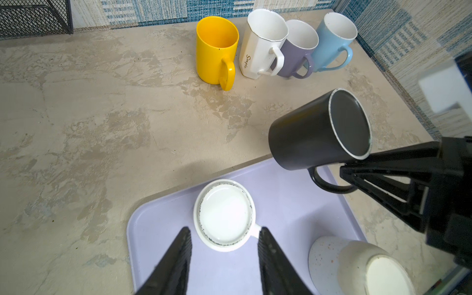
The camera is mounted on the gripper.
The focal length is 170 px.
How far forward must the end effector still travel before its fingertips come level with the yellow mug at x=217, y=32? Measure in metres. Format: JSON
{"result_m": 0.338}
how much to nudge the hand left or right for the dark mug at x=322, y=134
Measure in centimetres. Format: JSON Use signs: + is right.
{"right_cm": 10.5}
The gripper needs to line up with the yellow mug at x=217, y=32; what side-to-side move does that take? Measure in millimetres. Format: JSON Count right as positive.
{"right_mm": -14}
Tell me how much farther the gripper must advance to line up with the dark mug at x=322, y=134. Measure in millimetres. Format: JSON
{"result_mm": 100}
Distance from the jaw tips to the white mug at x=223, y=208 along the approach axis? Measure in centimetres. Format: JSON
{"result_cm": 9.4}
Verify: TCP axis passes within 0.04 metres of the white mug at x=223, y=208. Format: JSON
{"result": false}
